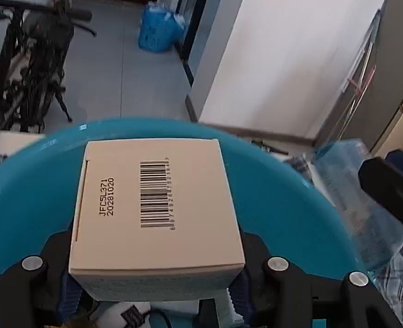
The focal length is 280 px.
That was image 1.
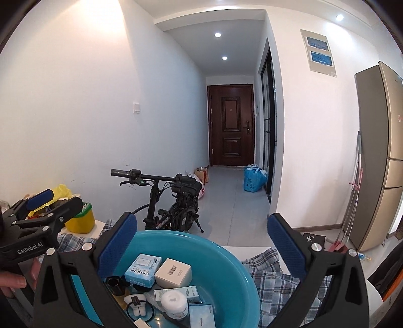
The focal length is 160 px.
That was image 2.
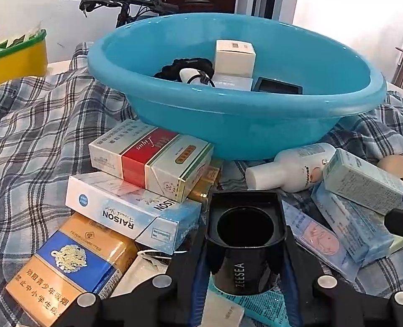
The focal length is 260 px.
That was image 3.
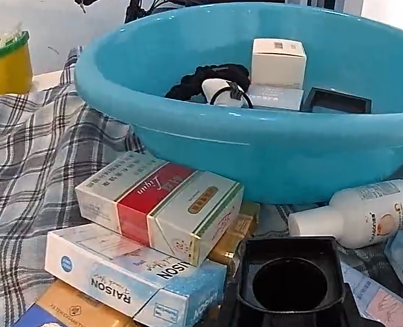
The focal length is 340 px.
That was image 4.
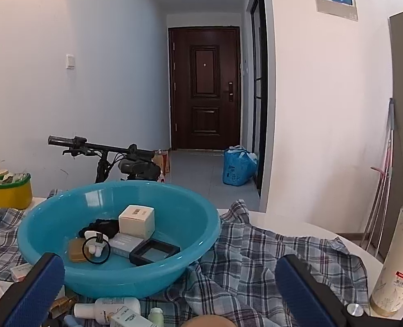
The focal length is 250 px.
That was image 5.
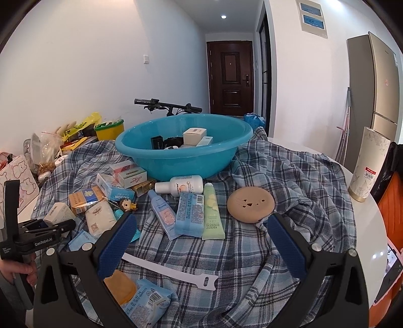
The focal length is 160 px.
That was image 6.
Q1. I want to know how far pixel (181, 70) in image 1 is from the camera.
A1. The camera is 89.7 in from pixel (181, 70) in image 1.

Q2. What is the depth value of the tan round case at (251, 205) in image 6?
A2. 9.5 in or so.

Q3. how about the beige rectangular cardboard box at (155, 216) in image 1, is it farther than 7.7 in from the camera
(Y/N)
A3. N

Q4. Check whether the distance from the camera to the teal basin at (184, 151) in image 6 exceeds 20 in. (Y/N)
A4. N

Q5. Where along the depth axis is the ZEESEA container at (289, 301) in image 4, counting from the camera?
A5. Depth: 4.1 in.

